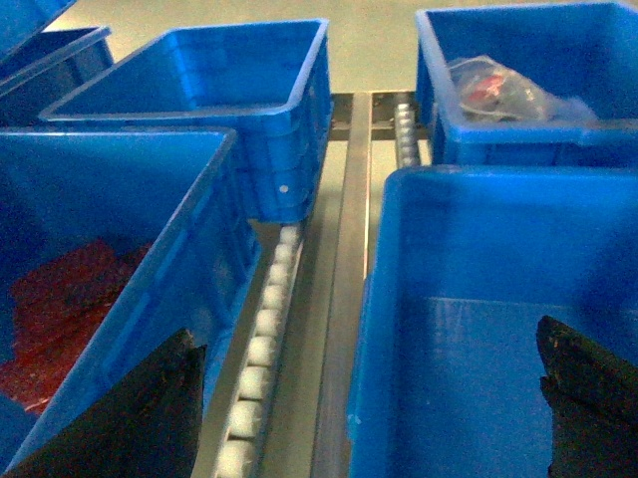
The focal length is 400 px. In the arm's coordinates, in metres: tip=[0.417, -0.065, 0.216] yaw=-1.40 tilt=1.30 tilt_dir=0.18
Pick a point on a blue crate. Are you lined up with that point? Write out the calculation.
Blue crate: at (488, 249)
Going straight down, the gripper lands at: (364, 459)
Gap right in the picture ≈ 0.129 m
Gap up in the picture ≈ 0.200 m
Picture right, in the arm's axes = (cos(yaw), sin(yaw)) = (cos(-1.40), sin(-1.40)) = (0.170, -0.985)
Picture up, in the arm's axes = (-sin(yaw), cos(yaw)) = (0.985, 0.170)
Move = gap right * picture right + gap up * picture up = 0.129 * (0.170, -0.985) + 0.200 * (0.985, 0.170) = (0.219, -0.093) m
New position = tip + move = (0.417, -0.065) + (0.219, -0.093) = (0.636, -0.158) m
Distance to move = sqrt(0.219^2 + (-0.093)^2) = 0.238 m
Lined up (within 0.02 m)? 0.238 >= 0.02, so no
